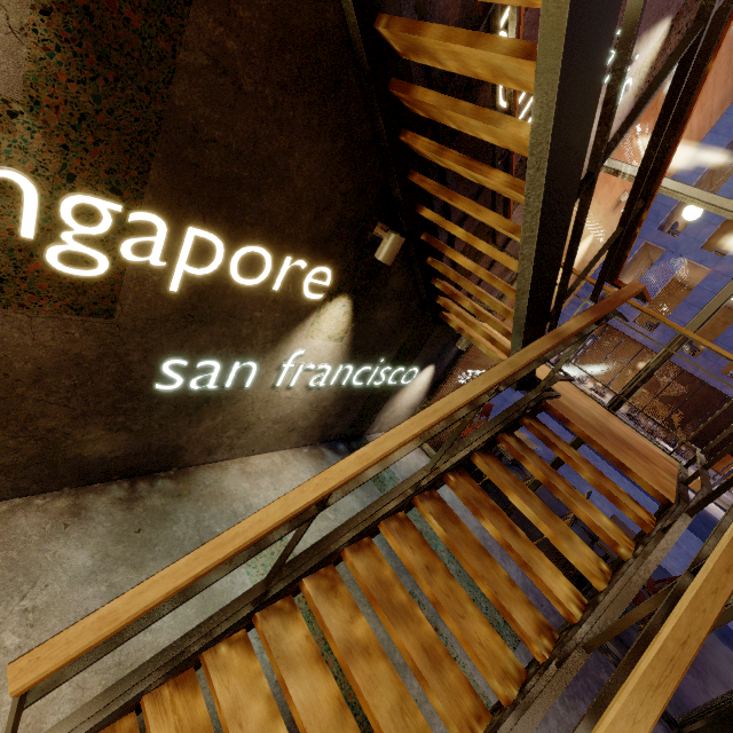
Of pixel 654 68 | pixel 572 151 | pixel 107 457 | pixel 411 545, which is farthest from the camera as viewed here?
pixel 654 68

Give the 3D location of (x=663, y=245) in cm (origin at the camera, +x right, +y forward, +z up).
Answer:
(1406, 1734, 572)

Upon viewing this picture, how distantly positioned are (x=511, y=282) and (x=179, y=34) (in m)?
4.32

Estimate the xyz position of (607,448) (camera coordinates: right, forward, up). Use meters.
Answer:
(1.93, 2.93, -0.65)

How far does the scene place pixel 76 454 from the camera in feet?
8.95

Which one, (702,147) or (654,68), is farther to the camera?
(702,147)

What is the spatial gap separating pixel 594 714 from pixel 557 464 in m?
3.79

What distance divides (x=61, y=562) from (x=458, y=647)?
3.36m

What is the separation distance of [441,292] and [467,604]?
282 centimetres

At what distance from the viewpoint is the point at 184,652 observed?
6.32 feet

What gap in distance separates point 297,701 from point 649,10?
5992 millimetres

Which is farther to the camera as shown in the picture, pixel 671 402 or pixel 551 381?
pixel 671 402

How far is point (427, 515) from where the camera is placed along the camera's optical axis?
2496 millimetres

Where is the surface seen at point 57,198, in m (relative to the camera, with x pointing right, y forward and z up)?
(-1.49, 1.76, 0.81)

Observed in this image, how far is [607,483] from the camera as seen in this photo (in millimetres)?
2746

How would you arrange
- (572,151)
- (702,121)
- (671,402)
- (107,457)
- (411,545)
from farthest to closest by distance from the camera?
1. (671,402)
2. (702,121)
3. (107,457)
4. (411,545)
5. (572,151)

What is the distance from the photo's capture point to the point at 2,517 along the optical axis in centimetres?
254

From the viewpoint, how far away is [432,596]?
7.14 feet

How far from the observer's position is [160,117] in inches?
70.9

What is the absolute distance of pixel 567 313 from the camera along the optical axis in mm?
19969

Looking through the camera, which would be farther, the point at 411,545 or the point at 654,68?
the point at 654,68

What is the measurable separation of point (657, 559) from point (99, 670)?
3377 millimetres

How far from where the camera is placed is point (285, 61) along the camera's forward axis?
196 centimetres
